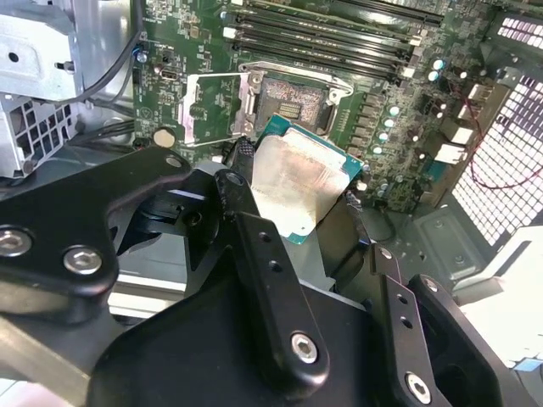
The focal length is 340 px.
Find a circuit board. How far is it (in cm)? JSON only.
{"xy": [226, 64], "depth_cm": 28.9}
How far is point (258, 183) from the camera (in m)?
0.143
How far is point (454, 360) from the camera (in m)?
0.092
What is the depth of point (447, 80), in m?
0.285
